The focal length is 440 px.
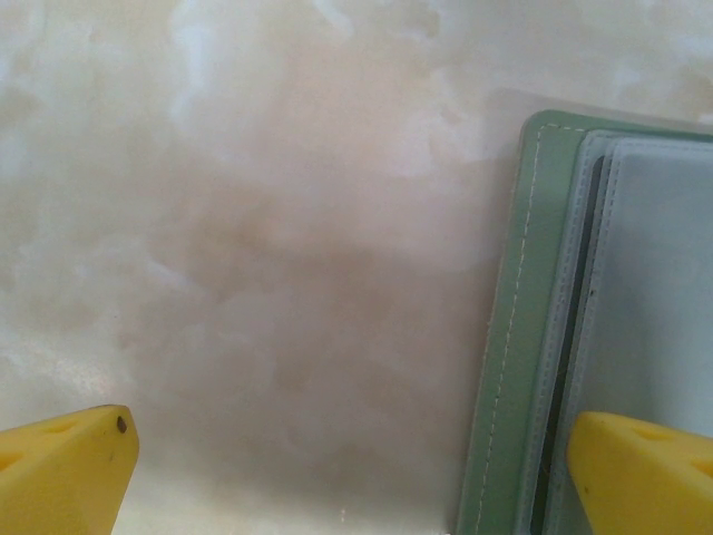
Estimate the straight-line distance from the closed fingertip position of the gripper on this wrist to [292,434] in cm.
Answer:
2.0

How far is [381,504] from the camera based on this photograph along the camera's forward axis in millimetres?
104

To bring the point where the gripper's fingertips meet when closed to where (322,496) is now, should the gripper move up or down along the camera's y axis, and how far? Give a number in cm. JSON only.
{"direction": "down", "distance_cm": 2.0}

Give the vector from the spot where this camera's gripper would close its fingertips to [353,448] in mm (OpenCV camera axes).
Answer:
(0, 8, 11)

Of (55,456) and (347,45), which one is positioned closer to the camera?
(55,456)

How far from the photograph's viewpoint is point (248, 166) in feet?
0.36

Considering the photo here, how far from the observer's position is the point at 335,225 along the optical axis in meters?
0.11

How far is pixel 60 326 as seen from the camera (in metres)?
0.11

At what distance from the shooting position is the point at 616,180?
0.303ft

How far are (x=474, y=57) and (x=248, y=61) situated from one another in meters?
0.06

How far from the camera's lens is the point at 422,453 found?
10.4 centimetres

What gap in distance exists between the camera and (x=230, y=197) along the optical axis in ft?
0.36

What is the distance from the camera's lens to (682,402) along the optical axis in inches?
3.67

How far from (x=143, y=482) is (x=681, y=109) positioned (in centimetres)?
15.8

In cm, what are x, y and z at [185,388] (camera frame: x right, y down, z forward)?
(-4.1, 2.9, 10.9)

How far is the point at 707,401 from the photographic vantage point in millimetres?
93

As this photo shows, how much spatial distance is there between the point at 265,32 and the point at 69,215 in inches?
2.70

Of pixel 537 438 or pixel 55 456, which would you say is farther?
pixel 537 438

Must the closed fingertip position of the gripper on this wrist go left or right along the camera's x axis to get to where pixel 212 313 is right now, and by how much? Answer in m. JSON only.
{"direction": "left", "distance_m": 0.035}

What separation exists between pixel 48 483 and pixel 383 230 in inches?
3.14

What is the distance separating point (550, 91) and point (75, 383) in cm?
13.8

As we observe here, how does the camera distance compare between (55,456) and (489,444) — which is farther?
(489,444)

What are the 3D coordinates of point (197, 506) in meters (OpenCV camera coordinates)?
(-0.038, 0.059, 0.108)

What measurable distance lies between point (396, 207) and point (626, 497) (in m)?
0.07

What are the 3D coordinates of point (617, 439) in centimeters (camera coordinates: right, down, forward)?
(4.9, 3.0, 7.8)
